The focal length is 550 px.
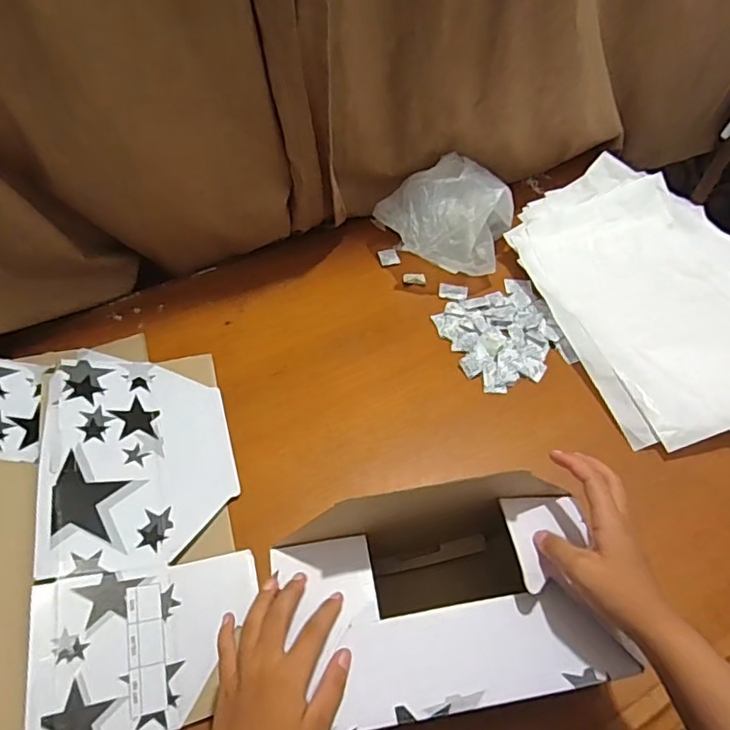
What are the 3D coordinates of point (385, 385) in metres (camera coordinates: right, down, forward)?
(0.027, 0.026, 0.729)

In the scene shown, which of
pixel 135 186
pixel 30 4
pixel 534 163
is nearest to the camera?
pixel 30 4

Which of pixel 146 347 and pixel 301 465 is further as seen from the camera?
pixel 146 347

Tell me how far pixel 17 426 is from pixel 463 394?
0.518 metres

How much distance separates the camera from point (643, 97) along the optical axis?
946mm

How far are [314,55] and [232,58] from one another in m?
0.090

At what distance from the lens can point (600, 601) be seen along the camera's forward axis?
0.403m

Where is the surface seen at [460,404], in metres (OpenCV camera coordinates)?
(0.121, 0.050, 0.707)

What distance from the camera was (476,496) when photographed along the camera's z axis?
0.482 metres

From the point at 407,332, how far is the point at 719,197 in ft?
4.627

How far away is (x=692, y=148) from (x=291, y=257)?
0.814 m

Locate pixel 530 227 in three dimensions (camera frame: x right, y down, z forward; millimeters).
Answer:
(247, -206, 830)

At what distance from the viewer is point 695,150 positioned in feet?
3.545

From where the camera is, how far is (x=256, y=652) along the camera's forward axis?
0.409m

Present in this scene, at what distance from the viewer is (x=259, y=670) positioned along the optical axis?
0.400 meters

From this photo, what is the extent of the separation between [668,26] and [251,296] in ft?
2.450

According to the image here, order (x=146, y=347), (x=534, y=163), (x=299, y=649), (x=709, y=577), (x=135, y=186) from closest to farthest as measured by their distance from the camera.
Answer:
(x=299, y=649) → (x=709, y=577) → (x=135, y=186) → (x=146, y=347) → (x=534, y=163)

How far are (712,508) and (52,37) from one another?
82.0cm

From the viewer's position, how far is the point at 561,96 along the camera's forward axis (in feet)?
2.627

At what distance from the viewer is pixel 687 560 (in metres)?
0.577

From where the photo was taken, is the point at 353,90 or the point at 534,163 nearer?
the point at 353,90

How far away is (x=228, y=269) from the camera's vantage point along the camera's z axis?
0.874m
